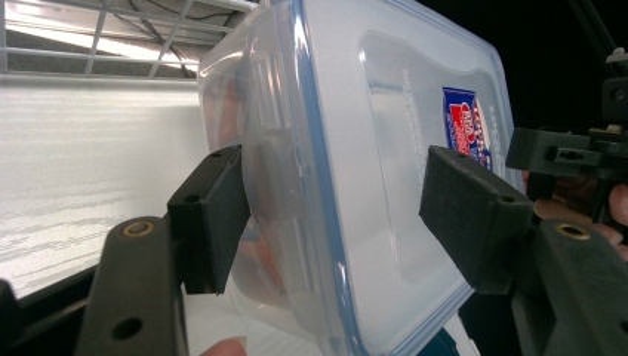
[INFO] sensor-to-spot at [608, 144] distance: 0.178 metres
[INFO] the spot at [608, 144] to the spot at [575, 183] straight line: 0.068 metres
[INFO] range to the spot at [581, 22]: 0.934 metres
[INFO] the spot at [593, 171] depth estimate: 0.182 metres
